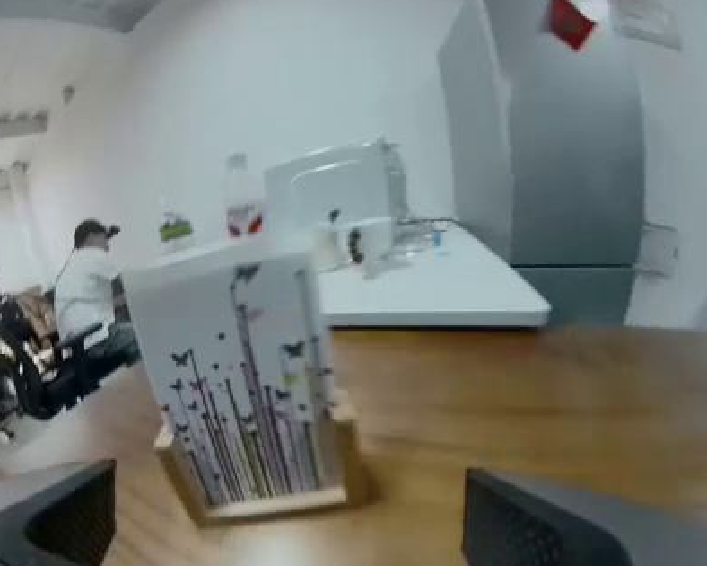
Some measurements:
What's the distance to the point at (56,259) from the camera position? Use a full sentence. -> The range from the camera to the point at (56,259) is 2464 mm.
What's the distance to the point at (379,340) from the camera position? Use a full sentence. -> The range from the camera to the point at (379,340) is 310 mm.
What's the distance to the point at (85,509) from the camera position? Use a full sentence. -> The range from the camera to the point at (85,509) is 38 mm.
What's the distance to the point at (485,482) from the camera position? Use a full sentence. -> The range from the camera to the point at (485,482) is 85 mm.
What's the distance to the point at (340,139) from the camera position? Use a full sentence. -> The range from the camera to the point at (340,139) is 1328 mm.
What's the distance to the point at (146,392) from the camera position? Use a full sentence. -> The range from the camera to the point at (146,392) is 239 mm.
